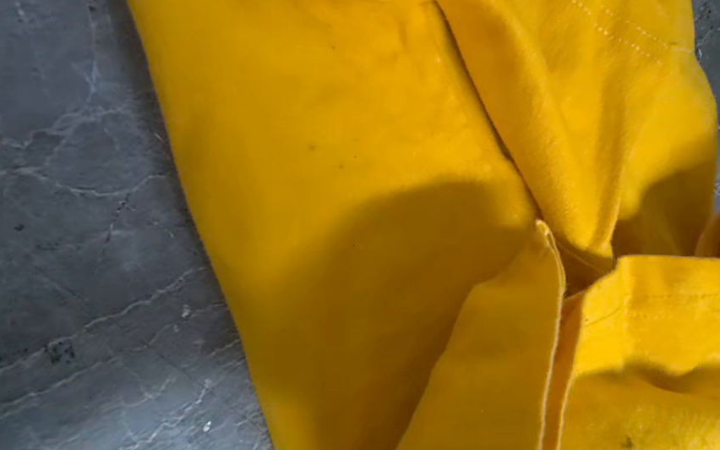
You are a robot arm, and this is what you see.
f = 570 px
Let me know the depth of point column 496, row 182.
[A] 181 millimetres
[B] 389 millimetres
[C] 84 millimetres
A
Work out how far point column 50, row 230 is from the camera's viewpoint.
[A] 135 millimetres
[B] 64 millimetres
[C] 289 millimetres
A
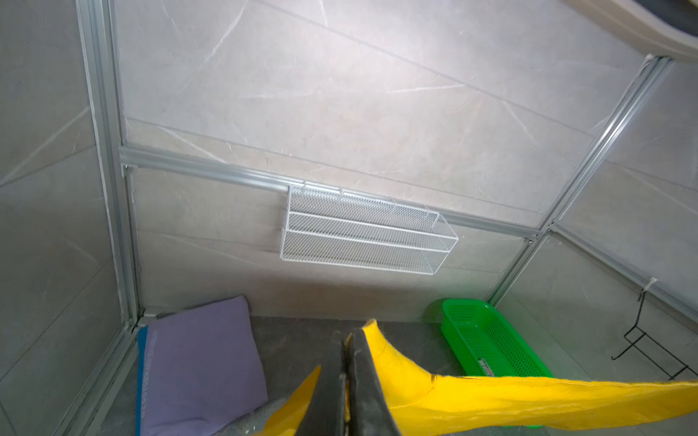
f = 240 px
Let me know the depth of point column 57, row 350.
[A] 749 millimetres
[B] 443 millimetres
B
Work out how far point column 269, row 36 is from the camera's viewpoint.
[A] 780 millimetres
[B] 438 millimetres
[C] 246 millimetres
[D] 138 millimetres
B
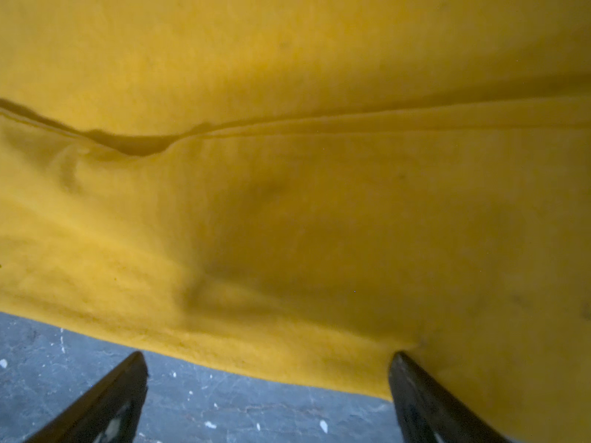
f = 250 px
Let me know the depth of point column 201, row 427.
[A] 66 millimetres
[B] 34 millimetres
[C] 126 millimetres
C
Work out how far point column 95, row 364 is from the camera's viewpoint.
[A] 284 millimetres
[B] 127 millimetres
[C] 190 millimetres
B
